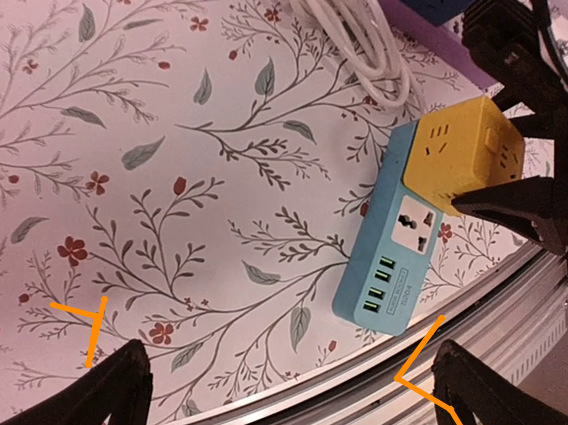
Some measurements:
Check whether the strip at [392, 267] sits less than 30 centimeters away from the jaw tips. yep
